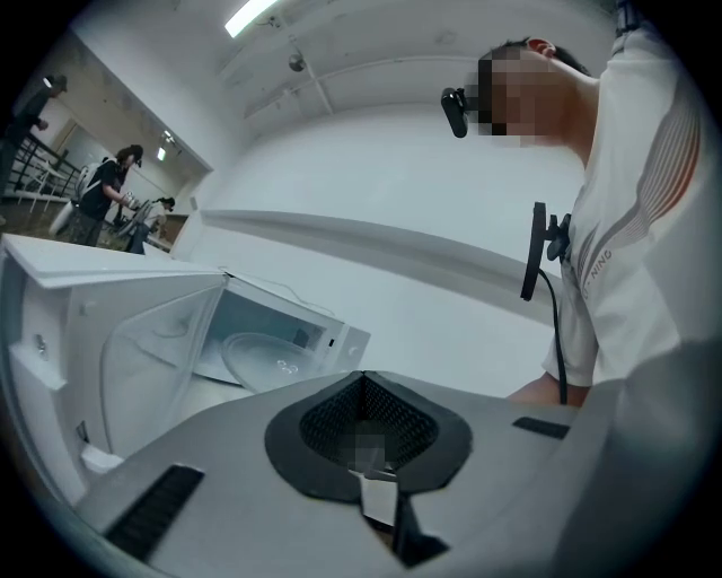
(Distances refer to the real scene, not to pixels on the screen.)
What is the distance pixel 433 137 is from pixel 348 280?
1.151m

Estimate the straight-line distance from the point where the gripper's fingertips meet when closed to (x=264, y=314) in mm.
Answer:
580

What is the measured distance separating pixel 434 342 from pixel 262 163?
237.9 centimetres

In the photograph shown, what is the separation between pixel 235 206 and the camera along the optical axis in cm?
134.1

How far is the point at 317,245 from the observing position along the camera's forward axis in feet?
3.426

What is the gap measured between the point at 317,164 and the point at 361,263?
910 mm

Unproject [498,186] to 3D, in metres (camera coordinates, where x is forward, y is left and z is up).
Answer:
(0.654, -0.690, 0.525)

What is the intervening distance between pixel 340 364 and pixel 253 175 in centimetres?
209.5

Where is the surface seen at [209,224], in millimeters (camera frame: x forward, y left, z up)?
(1842, 2166, 929)

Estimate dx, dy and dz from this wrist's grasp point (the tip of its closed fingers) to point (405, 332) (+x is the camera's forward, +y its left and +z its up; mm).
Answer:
(629, -185, -139)

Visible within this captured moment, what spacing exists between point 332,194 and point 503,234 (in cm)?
90.9

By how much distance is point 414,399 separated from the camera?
0.072 metres

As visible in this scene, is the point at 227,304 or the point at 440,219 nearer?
the point at 227,304

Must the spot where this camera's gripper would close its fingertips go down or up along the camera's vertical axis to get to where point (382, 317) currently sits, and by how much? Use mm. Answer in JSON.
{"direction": "down", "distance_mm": 79}

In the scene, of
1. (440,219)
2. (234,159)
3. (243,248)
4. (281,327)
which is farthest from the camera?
(234,159)

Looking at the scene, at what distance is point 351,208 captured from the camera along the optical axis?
84.2 centimetres

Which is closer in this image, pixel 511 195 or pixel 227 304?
pixel 227 304

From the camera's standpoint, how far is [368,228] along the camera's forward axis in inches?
32.77

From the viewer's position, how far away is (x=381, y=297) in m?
0.821

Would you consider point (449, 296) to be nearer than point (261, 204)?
Yes

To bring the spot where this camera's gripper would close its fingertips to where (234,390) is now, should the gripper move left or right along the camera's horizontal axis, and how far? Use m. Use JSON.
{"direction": "left", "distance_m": 0.319}

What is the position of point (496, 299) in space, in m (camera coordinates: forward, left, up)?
(0.657, -0.610, -0.046)

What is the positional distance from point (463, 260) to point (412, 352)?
48.9cm

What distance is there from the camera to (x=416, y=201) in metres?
0.745

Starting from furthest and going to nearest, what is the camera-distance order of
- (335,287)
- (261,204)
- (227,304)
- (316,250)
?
(261,204) > (316,250) > (335,287) > (227,304)

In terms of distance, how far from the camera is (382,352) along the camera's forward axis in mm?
741

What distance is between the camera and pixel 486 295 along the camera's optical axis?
0.678 m
